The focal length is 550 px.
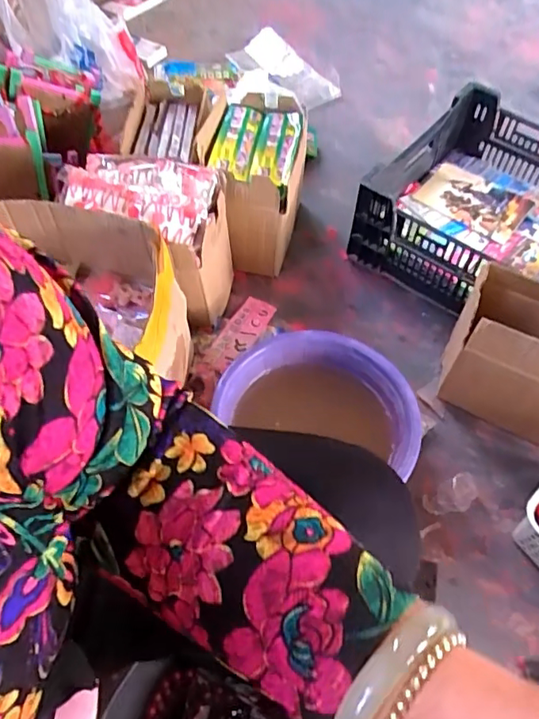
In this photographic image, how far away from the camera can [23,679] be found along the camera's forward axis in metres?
0.237

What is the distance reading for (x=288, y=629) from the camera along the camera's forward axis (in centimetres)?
23.9

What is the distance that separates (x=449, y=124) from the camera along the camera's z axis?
1073 millimetres

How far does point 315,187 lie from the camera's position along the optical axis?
1.212m

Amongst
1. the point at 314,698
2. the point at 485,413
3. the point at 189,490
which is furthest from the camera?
the point at 485,413

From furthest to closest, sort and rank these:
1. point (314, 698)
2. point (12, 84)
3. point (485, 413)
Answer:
point (12, 84)
point (485, 413)
point (314, 698)

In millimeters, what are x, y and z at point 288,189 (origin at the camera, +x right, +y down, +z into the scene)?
(31, -275, 882)

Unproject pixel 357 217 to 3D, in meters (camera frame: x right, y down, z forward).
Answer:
(0.160, -0.257, 0.985)

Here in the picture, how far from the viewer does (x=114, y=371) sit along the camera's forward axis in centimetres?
26.7

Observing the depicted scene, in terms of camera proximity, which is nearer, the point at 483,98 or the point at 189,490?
the point at 189,490

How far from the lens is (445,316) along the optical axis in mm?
969

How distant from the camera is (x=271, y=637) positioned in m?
0.243

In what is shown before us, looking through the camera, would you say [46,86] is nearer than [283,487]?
No

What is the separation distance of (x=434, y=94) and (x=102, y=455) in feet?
4.834

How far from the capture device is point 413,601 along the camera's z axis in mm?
242

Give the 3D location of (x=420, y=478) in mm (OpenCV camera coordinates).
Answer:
(231, 182, 836)

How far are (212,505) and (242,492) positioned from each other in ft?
0.056

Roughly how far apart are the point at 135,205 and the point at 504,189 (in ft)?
2.374

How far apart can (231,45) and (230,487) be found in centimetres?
184.7

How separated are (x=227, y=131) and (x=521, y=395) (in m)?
0.679

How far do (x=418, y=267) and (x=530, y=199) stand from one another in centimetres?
29.6

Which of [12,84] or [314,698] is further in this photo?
[12,84]

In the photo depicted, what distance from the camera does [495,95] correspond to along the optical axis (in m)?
1.056
